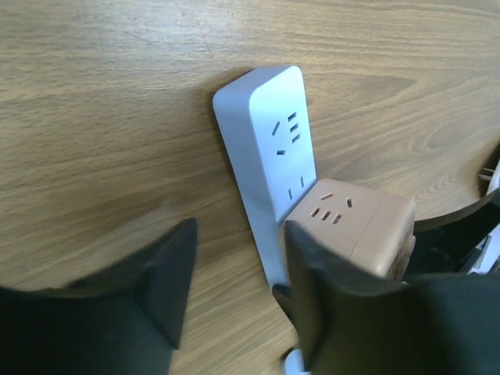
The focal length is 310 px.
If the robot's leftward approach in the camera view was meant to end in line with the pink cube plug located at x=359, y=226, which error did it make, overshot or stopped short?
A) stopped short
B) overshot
B)
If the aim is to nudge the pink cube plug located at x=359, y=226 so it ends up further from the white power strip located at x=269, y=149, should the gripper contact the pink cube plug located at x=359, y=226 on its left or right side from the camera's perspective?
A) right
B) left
B)
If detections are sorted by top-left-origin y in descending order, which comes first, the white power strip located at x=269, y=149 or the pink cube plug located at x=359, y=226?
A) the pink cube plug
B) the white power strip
A)
